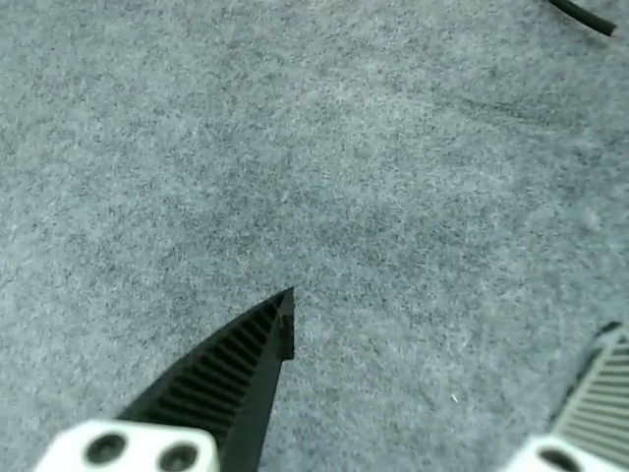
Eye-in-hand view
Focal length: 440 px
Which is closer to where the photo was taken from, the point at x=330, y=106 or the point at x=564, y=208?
point at x=564, y=208
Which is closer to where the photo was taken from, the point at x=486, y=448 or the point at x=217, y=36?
point at x=486, y=448
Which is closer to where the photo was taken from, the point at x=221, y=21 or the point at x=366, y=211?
point at x=366, y=211
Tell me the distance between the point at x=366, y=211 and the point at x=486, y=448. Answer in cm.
10
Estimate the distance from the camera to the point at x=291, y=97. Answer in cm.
22
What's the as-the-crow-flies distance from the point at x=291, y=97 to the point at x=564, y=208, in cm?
13
